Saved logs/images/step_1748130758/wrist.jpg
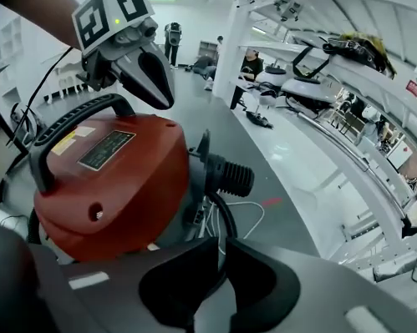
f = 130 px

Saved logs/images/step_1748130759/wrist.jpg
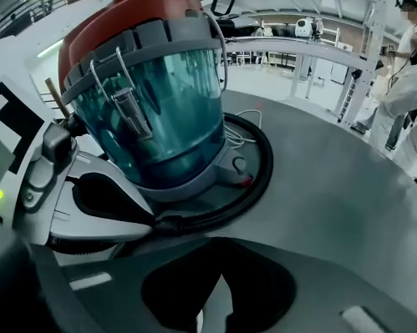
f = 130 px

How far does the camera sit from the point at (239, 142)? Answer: 44.9cm
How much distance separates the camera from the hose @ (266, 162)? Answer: 33.4cm
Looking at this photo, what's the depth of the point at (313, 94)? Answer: 155.8cm
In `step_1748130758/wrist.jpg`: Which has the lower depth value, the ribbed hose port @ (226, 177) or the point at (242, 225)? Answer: the ribbed hose port @ (226, 177)
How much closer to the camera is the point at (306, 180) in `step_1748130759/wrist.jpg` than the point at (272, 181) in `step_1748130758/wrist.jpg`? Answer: 39.0cm
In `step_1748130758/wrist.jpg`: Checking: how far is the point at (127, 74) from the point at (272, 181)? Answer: 77.2cm
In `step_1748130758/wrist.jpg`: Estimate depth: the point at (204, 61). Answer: 278.5cm
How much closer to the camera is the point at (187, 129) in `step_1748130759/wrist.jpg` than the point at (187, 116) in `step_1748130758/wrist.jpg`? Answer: 91.2cm
